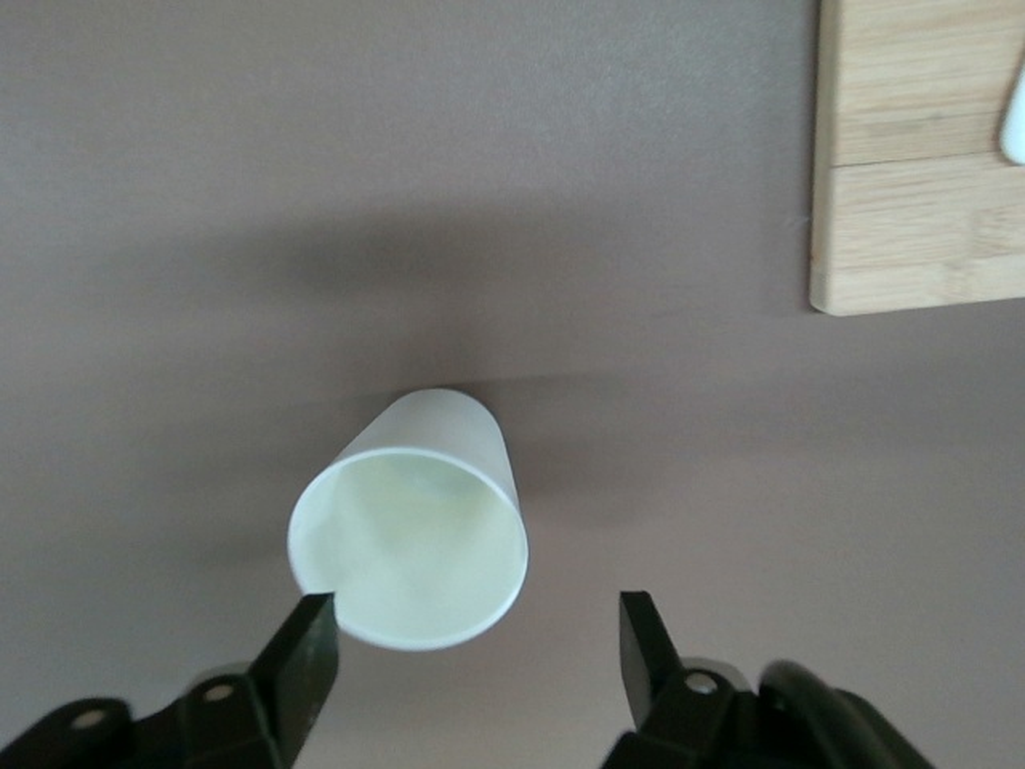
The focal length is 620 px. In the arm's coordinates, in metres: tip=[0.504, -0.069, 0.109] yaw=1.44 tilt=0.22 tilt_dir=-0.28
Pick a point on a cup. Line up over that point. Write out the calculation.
Cup: pixel (418, 553)
Spot straight below the gripper: (496, 441)
Error right in the picture ≈ -0.027 m
Error up in the picture ≈ -0.024 m
Picture right, in the arm's axes = (cos(yaw), sin(yaw)) = (cos(1.44), sin(1.44)) = (0.130, 0.991)
Picture up, in the arm's axes = (-sin(yaw), cos(yaw)) = (-0.991, 0.130)
Move = error right × picture right + error up × picture up = -0.027 × (0.130, 0.991) + (-0.024) × (-0.991, 0.130) = (0.020, -0.030) m
Goal = tip + move = (0.504, -0.069) + (0.020, -0.030) = (0.524, -0.099) m
Length of the move = √(0.020² + (-0.030)²) = 0.036 m
Already lined up (within 0.02 m)? 0.036 ≥ 0.02, so no
